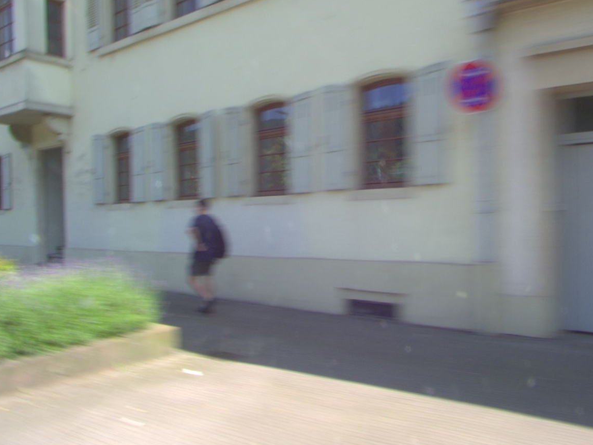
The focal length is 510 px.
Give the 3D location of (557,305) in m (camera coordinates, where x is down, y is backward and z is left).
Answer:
(0.92, -5.60, -3.01)

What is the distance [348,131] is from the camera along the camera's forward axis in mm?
7216

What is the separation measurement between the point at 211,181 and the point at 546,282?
578 centimetres

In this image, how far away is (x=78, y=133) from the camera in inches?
486

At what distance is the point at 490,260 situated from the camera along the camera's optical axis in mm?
5757

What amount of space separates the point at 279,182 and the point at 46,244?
27.5 ft

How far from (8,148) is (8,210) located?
5.45 ft

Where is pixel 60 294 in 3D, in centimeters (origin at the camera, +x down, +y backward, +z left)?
(67, -511, 226)

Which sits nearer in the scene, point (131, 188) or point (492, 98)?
point (492, 98)

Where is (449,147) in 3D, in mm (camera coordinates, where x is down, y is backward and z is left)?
(-905, -6197, -1916)

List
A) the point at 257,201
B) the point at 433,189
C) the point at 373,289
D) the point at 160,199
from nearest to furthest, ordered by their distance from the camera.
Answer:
the point at 433,189 < the point at 373,289 < the point at 257,201 < the point at 160,199

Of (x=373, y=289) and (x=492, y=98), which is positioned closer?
(x=492, y=98)

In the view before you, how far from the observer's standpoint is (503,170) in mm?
5769

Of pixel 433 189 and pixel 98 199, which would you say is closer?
pixel 433 189

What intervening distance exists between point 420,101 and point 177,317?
4581 mm

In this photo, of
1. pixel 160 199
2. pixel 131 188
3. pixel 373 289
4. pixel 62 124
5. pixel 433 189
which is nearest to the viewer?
pixel 433 189

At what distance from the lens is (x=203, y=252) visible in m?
7.67

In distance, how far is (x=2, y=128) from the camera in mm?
15084

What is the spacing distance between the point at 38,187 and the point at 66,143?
1.98m

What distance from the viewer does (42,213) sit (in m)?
13.9

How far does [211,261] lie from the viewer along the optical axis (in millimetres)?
7754

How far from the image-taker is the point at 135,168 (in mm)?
10719

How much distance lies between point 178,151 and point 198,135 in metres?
0.65
